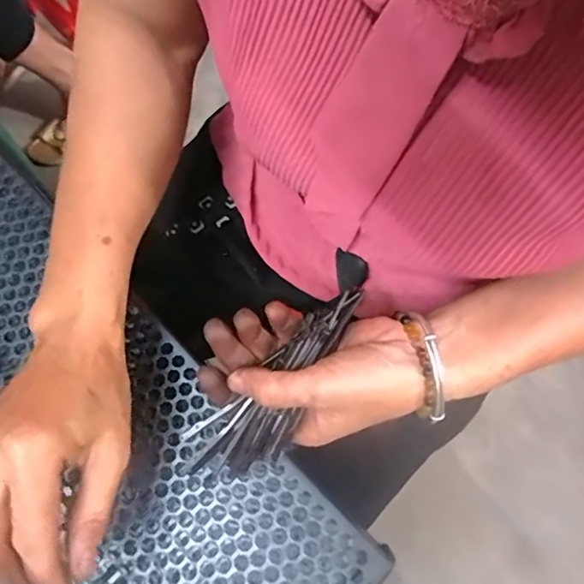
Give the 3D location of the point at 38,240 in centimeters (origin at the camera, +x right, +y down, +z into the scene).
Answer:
(-22.1, -4.5, 46.5)

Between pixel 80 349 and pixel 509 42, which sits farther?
pixel 80 349

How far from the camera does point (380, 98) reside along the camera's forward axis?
0.25 meters

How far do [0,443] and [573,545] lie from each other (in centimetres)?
106.5

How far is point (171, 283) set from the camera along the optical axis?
1.608 ft

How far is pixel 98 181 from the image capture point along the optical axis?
312 millimetres

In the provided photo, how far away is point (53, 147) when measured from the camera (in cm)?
117.7

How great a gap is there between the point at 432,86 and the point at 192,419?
0.783 feet

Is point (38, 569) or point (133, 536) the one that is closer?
point (38, 569)

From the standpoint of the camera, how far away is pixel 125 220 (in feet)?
1.04

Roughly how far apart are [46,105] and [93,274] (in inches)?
45.35

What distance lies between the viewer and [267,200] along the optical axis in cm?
44.6

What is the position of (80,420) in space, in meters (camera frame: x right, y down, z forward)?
(-0.103, 0.062, 0.258)

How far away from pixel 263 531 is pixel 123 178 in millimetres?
228

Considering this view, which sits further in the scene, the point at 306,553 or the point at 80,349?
the point at 306,553

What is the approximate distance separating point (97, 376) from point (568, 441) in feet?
3.52

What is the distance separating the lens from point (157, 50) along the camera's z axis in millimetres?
334

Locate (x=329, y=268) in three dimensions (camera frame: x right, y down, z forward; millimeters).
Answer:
(31, -20, 443)

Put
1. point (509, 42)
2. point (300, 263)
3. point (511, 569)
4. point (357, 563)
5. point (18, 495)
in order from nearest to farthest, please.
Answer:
point (509, 42), point (18, 495), point (357, 563), point (300, 263), point (511, 569)

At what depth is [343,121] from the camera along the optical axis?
26.5 centimetres

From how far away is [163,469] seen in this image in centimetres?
33.3

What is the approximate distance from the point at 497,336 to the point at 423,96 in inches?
5.62

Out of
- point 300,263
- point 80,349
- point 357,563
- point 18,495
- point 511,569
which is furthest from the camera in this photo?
point 511,569
